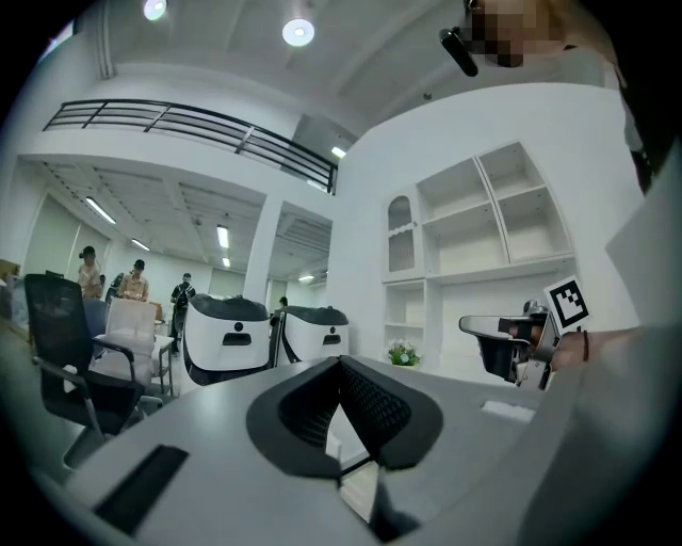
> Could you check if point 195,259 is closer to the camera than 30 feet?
Yes.
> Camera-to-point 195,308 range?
2.4 feet.
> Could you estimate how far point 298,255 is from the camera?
15.3 feet.
